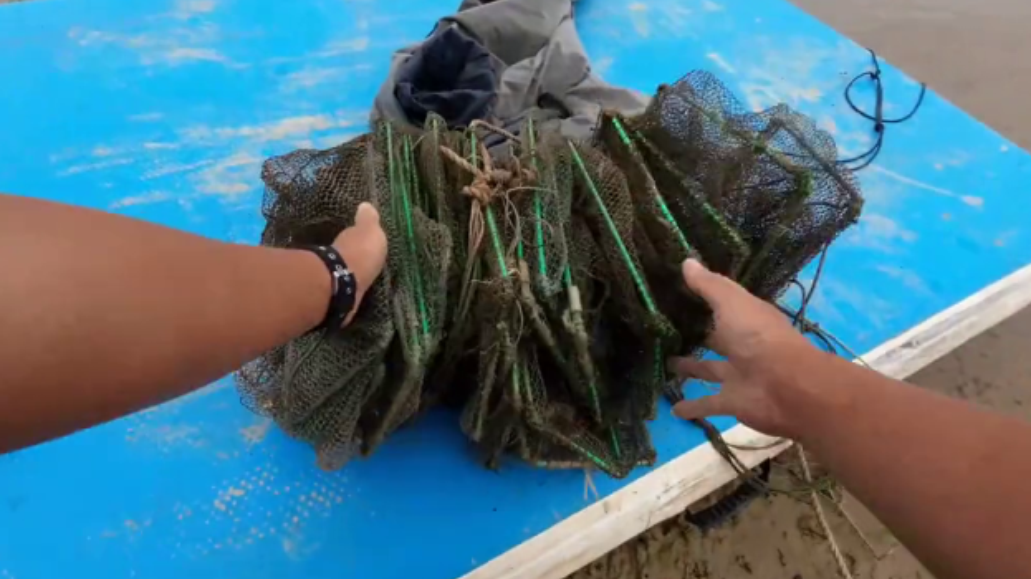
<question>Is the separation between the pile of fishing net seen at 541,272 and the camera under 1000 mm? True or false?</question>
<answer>True.</answer>
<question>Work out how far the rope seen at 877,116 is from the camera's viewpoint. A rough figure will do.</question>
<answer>Depth: 1345 mm.</answer>
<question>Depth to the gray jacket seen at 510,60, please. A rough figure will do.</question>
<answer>Close to 1297 mm.</answer>
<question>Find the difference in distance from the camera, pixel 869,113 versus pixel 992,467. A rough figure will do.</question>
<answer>Just about 775 mm.</answer>
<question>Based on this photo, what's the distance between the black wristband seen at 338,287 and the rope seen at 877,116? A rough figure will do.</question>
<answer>Roughly 938 mm in a straight line.</answer>
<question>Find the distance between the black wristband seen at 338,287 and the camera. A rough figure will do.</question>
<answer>Approximately 761 mm.</answer>
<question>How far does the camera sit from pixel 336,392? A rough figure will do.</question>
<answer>857 mm from the camera.</answer>
